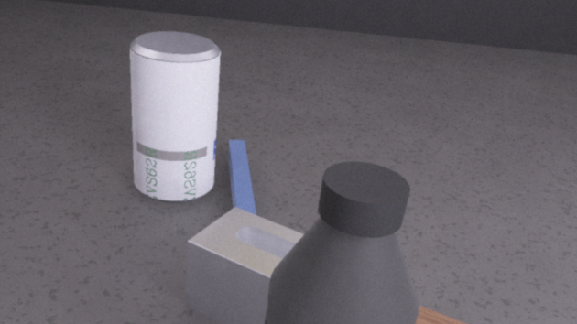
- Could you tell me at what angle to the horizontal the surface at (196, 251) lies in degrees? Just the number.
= 89
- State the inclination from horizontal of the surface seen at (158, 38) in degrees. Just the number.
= 0
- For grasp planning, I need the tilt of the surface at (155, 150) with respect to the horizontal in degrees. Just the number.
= 90
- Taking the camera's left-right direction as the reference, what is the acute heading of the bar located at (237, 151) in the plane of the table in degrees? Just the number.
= 82
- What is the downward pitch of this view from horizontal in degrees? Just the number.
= 26
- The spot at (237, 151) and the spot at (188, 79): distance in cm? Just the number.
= 12
